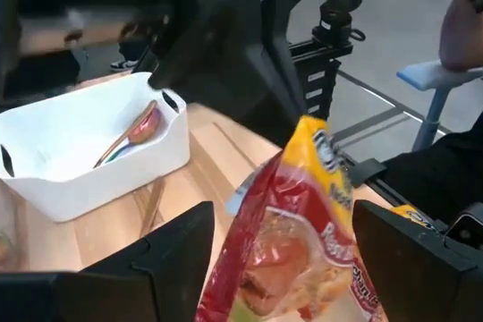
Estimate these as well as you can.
Input: How far are the gripper fingertips from the white bin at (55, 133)?
Output: Roughly 40 centimetres.
